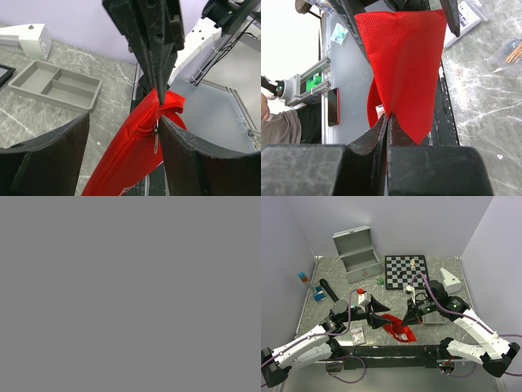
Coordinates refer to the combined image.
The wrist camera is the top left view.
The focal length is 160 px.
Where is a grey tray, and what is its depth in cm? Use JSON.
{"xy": [57, 83], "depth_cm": 49.7}
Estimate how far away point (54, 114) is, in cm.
45.1
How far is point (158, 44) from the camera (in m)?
0.165
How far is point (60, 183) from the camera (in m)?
0.090
